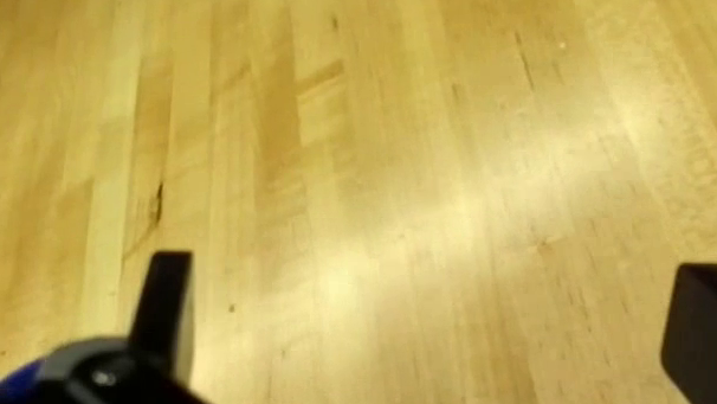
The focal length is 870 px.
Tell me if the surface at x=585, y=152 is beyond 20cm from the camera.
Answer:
yes
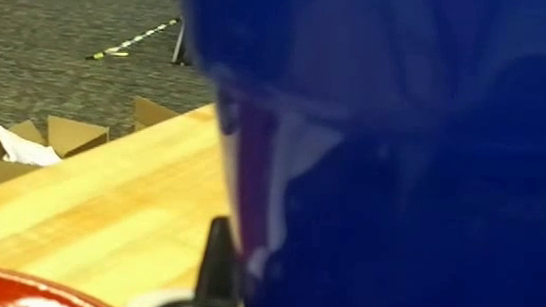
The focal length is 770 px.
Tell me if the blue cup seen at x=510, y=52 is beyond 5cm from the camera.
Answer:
yes
